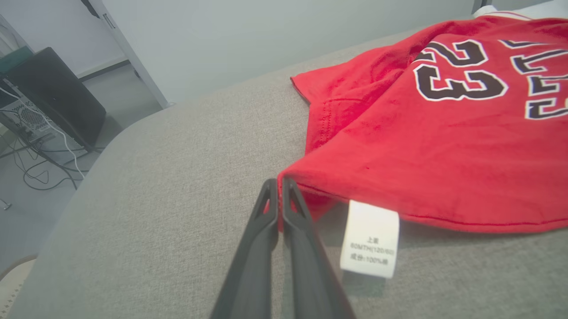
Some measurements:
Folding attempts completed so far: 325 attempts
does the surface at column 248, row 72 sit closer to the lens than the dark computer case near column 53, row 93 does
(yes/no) yes
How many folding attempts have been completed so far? A total of 325 attempts have been completed so far.
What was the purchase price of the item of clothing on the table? The purchase price cannot be determined from the photograph.
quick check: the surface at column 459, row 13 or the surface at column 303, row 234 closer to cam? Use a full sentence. Between the surface at column 459, row 13 and the surface at column 303, row 234, the one more in the foreground is the surface at column 303, row 234.
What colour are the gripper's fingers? The gripper's fingers are dark grey.
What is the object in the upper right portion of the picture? It is a red jersey with dark lettering and numerals outlined in white.
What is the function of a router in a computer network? A router forwards data packets between different computer networks.
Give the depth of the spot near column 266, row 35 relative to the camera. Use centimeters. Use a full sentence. The picture puts the spot near column 266, row 35 at a depth of 58.7 centimeters.
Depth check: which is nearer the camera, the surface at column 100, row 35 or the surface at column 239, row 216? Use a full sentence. Between the surface at column 100, row 35 and the surface at column 239, row 216, the one that comes first in depth is the surface at column 239, row 216.
